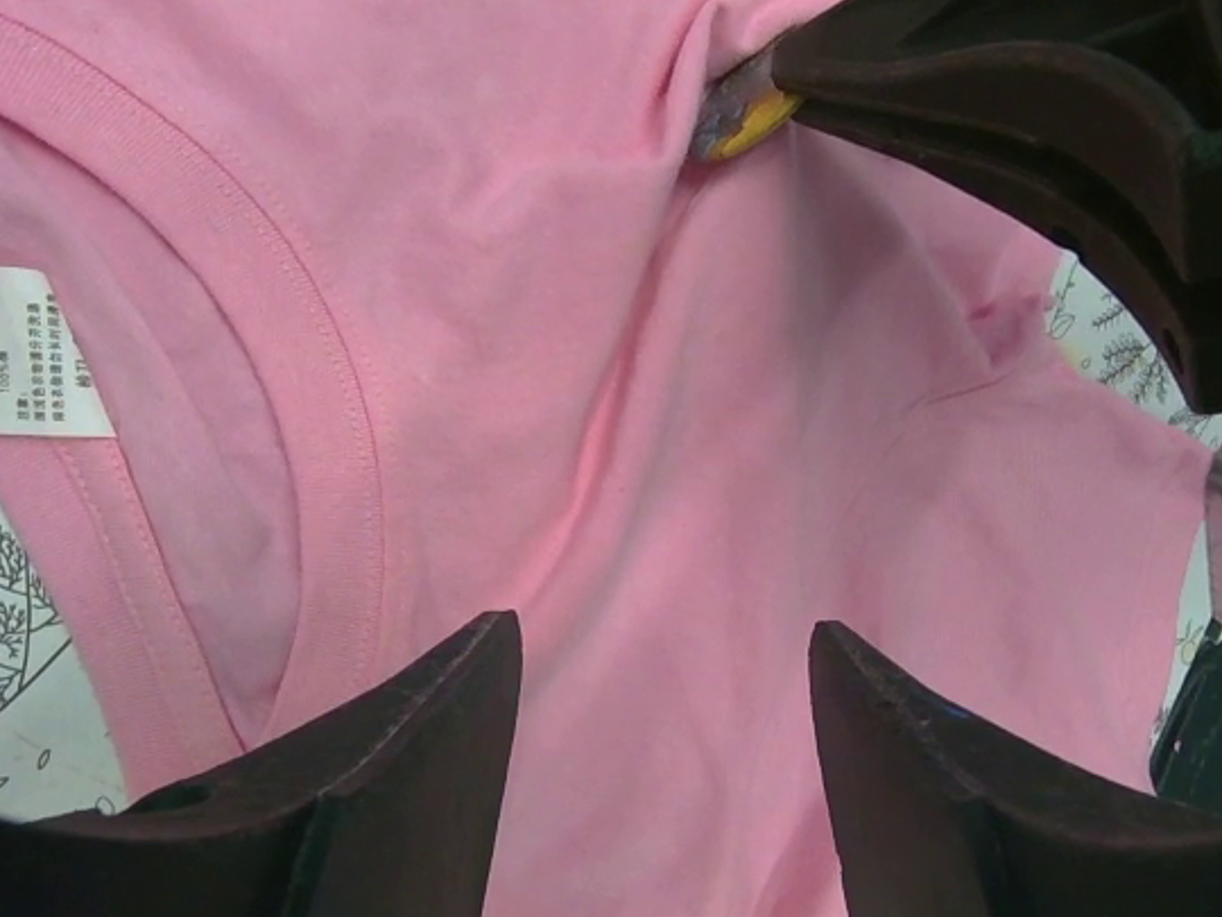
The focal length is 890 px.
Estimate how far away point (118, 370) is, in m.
0.170
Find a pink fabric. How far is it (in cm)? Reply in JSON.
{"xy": [444, 356], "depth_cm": 19.8}
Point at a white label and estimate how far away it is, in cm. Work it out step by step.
Pixel: (26, 374)
Endpoints: (39, 272), (39, 435)
Size in pixels = 435 - 272 = 163 px
True size ~ 3.0 cm
Depth = focal length * true size / size in pixels = 890 * 3.0 / 163 = 16.4 cm
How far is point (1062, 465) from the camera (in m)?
0.280
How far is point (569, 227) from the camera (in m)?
0.207
